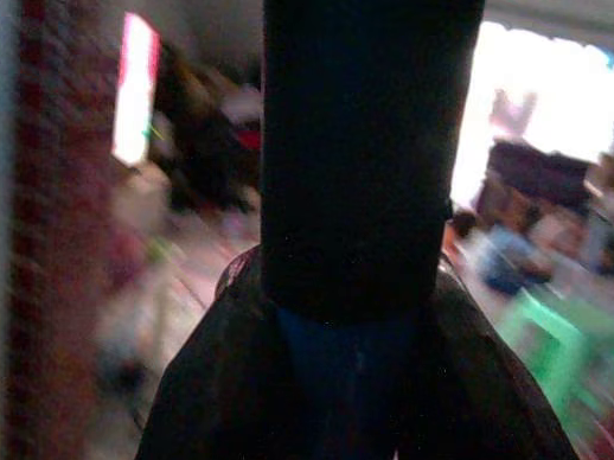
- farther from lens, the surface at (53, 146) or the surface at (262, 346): the surface at (53, 146)
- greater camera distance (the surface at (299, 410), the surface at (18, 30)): the surface at (18, 30)
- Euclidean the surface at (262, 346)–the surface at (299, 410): 14 millimeters
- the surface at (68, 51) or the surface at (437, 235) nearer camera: the surface at (437, 235)
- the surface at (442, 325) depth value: 67 millimeters
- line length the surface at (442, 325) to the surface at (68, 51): 557 millimeters
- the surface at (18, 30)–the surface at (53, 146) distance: 125 millimeters
